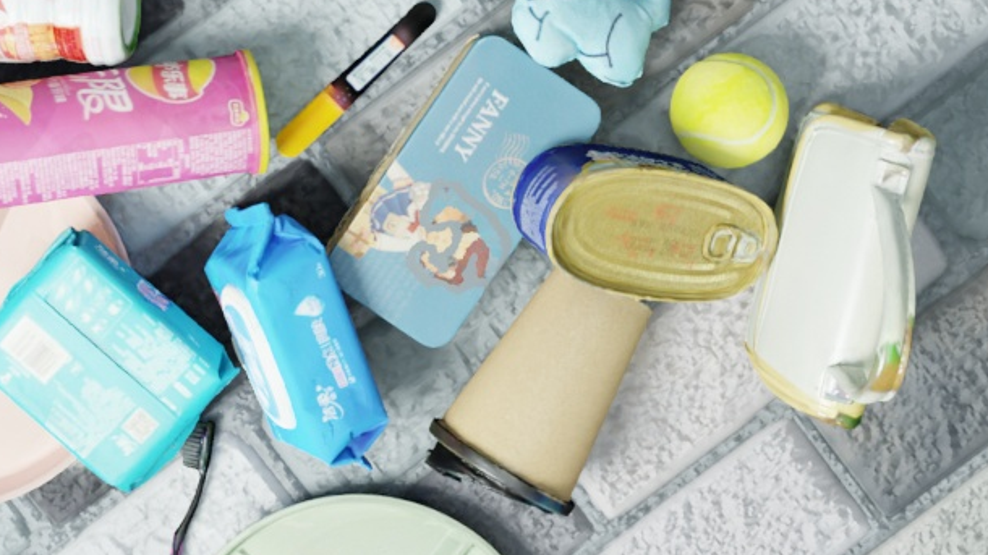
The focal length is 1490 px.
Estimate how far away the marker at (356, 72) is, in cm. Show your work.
Edges: (277, 155), (434, 5)
True span parallel to the image plane ≈ 12.7 cm
Span in pixels = √((434 - 277)² + (155 - 5)²) = 217 px
Distance from the camera = focal length · true span / span in pixels = 1490 · 12.7 / 217 = 87.2 cm
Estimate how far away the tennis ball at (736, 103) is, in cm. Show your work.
Edges: (668, 111), (789, 111)
True span parallel to the image plane ≈ 6.9 cm
Span in pixels = 789 - 668 = 121 px
Distance from the camera = focal length · true span / span in pixels = 1490 · 6.9 / 121 = 85.0 cm
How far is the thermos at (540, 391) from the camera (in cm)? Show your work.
Edges: (583, 282), (496, 490)
True span parallel to the image plane ≈ 12.9 cm
Span in pixels = √((583 - 496)² + (490 - 282)²) = 225 px
Distance from the camera = focal length · true span / span in pixels = 1490 · 12.9 / 225 = 85.4 cm
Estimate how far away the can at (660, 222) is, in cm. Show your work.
Edges: (514, 187), (773, 251)
True span parallel to the image plane ≈ 14.6 cm
Span in pixels = √((773 - 514)² + (251 - 187)²) = 267 px
Distance from the camera = focal length · true span / span in pixels = 1490 · 14.6 / 267 = 81.5 cm
